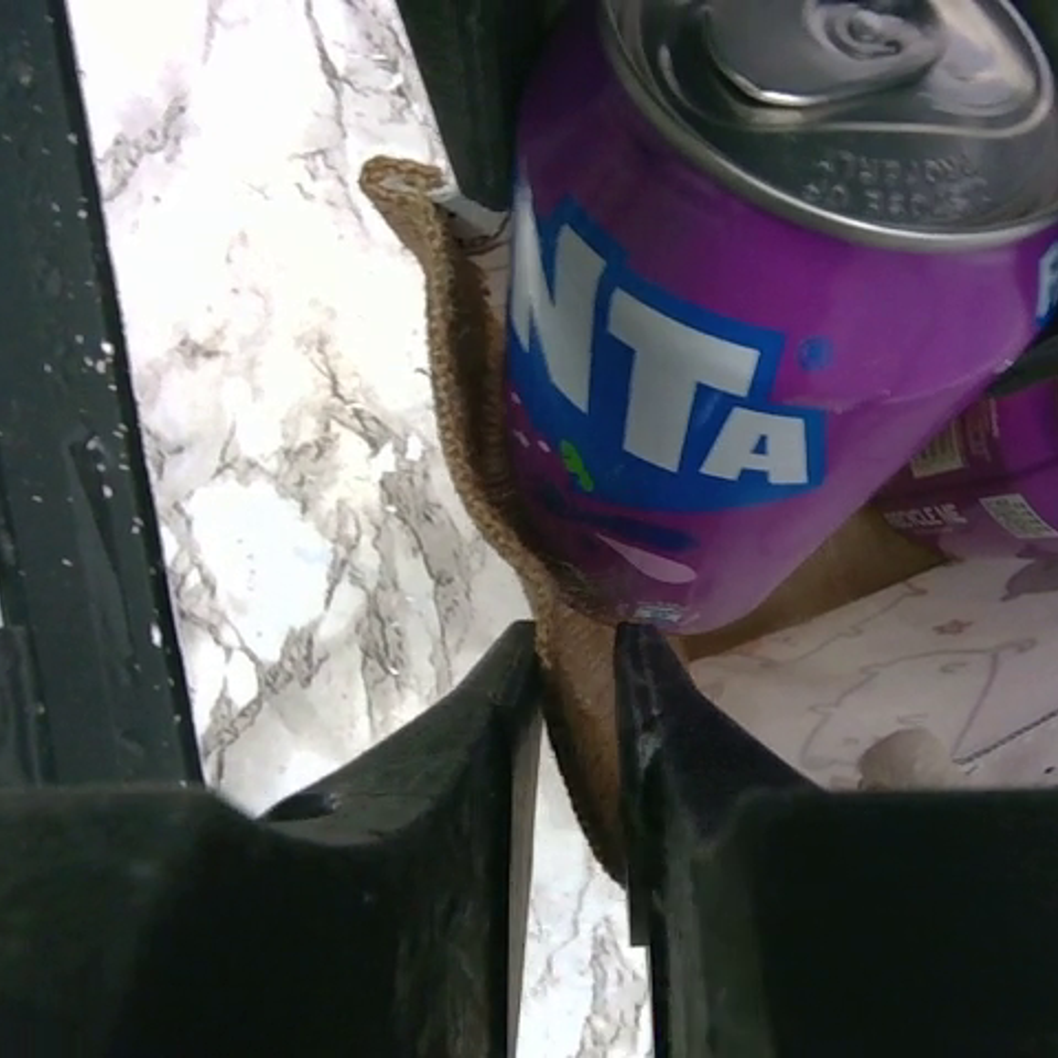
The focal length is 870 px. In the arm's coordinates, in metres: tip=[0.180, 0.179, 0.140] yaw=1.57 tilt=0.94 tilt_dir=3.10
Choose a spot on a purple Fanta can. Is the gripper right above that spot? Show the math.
Purple Fanta can: at (790, 219)
Going straight down, the gripper lands at: (581, 639)
Offset right in the image ≈ 0.017 m
Offset up in the image ≈ 0.042 m
Image right, in the arm's axes = (cos(yaw), sin(yaw)) = (cos(1.57), sin(1.57)) = (0.001, 1.000)
Image up, in the arm's axes = (-sin(yaw), cos(yaw)) = (-1.000, 0.001)
Move = offset right * image right + offset up * image up = 0.017 * (0.001, 1.000) + 0.042 * (-1.000, 0.001) = (-0.042, 0.017) m
New position = tip + move = (0.180, 0.179) + (-0.042, 0.017) = (0.138, 0.196) m
Length of the move = sqrt((-0.042)^2 + 0.017^2) = 0.045 m
Lined up (within 0.02 m)? 0.045 >= 0.02, so no
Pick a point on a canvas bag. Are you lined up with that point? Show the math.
Canvas bag: at (898, 666)
Going straight down, the gripper lands at: (581, 639)
Offset right in the image ≈ 0.082 m
Offset up in the image ≈ -0.012 m
Image right, in the arm's axes = (cos(yaw), sin(yaw)) = (cos(1.57), sin(1.57)) = (0.001, 1.000)
Image up, in the arm's axes = (-sin(yaw), cos(yaw)) = (-1.000, 0.001)
Move = offset right * image right + offset up * image up = 0.082 * (0.001, 1.000) + (-0.012) * (-1.000, 0.001) = (0.012, 0.082) m
New position = tip + move = (0.180, 0.179) + (0.012, 0.082) = (0.192, 0.261) m
Length of the move = sqrt(0.012^2 + 0.082^2) = 0.083 m
Lined up (within 0.02 m)? 0.083 >= 0.02, so no
